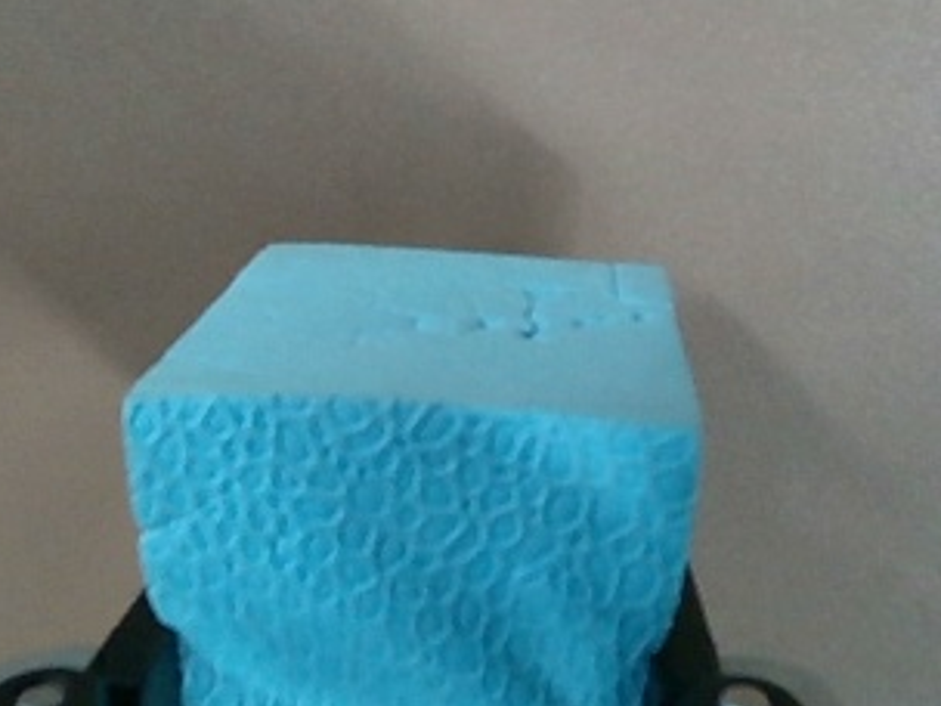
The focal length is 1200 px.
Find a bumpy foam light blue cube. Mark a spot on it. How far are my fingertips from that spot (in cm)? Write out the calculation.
Where the fingertips would meet: pixel (429, 634), depth: about 16.4 cm
Bumpy foam light blue cube: pixel (416, 462), depth: about 11.9 cm
Ahead = object depth - fingertip depth = 11.9 - 16.4 = -4.5 cm
Right of the fingertips: about 0.2 cm
Down from the fingertips: about -3.4 cm
Total distance = sqrt(ahead^2 + right^2 + down^2) = sqrt((-4.5)^2 + 0.2^2 + (-3.4)^2) = 5.6 cm
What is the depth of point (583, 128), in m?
0.204
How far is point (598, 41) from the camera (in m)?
0.200
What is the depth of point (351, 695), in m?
0.125
